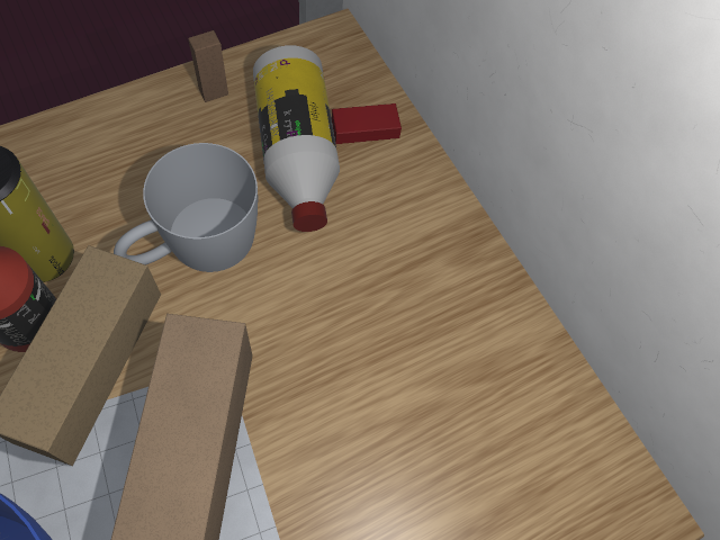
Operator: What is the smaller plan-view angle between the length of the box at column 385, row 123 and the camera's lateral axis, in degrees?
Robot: 9
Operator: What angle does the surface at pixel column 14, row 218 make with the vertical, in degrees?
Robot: 0
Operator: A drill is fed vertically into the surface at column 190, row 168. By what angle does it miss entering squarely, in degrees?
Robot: 85
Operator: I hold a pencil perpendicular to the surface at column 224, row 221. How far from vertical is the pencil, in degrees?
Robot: 0
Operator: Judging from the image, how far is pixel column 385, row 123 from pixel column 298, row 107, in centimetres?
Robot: 9.9
